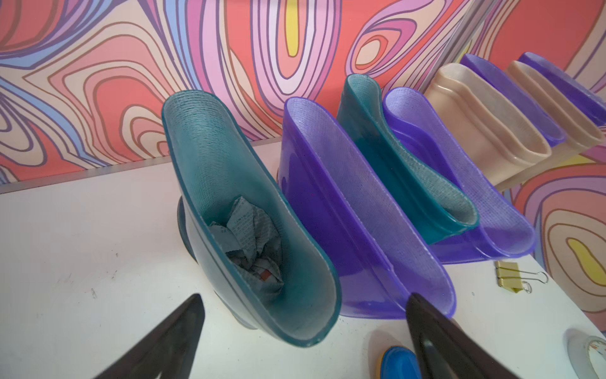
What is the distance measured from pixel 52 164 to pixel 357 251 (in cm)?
56.3

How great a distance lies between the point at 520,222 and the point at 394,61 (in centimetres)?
51.6

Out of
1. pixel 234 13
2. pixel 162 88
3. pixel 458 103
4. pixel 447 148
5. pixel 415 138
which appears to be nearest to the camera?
pixel 447 148

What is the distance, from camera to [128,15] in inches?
11.63

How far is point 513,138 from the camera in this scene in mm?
223

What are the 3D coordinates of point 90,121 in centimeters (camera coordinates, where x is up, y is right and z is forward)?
(10.5, -37.1, 36.6)

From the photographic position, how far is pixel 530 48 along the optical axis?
456 millimetres

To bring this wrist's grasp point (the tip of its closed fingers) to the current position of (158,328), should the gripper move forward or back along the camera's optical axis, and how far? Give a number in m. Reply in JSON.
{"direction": "back", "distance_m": 0.023}

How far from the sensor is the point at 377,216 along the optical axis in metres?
0.143

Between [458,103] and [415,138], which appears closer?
[415,138]

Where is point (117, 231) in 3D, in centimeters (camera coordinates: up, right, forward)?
(-7.0, -31.3, 35.4)

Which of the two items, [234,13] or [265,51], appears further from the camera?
[265,51]

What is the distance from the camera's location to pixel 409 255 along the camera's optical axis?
5.19 inches

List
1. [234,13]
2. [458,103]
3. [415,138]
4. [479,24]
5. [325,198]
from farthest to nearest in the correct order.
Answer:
[479,24]
[234,13]
[458,103]
[415,138]
[325,198]

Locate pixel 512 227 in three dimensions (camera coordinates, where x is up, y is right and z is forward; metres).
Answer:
(-0.030, 0.158, 0.161)

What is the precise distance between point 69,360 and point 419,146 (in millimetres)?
475

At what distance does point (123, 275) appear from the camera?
0.322 meters

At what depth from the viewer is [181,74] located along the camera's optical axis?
1.227ft

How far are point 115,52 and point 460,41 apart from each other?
75.4 centimetres

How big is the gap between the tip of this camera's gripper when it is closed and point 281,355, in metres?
0.275

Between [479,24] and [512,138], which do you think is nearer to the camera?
[512,138]

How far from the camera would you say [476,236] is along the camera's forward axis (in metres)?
0.158

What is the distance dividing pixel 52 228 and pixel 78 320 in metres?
0.155

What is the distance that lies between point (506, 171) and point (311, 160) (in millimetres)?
238

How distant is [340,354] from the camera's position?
0.317 meters

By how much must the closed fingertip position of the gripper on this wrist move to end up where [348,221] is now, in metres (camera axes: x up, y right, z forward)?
(0.030, 0.028, 0.037)

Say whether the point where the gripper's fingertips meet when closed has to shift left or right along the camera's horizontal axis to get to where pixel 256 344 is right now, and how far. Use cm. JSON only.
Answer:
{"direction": "left", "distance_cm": 6.9}
